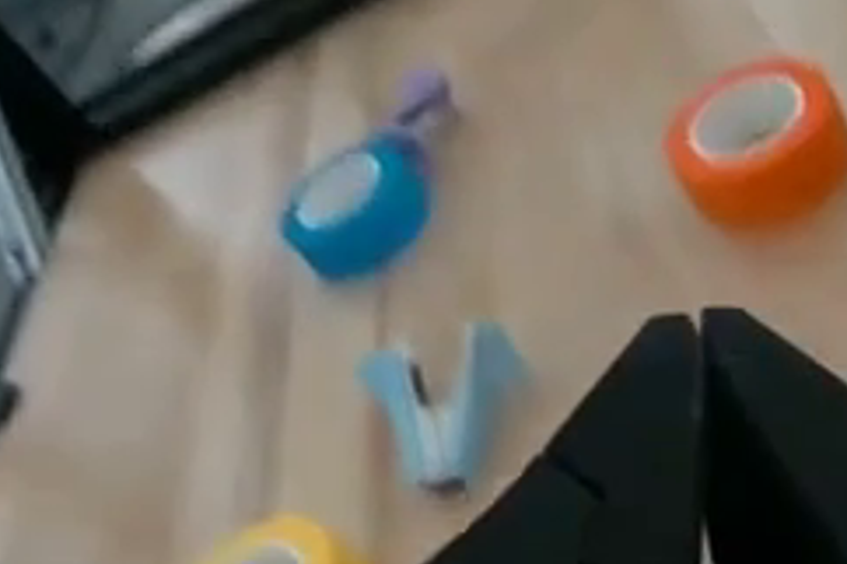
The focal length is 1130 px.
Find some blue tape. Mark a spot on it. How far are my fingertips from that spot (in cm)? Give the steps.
Where the fingertips would meet: pixel (690, 353), depth ≈ 10.9 cm
Blue tape: pixel (355, 211), depth ≈ 48.0 cm
Ahead = object depth − fingertip depth = 48.0 − 10.9 = 37.1 cm
Right of the fingertips ≈ -10.6 cm
Down from the fingertips ≈ 0.3 cm
Total distance = √(ahead² + right² + down²) = √(37.1² + (-10.6)² + 0.3²) = 38.6 cm
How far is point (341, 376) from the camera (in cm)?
44.0
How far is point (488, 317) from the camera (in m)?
0.425
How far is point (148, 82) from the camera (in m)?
0.748
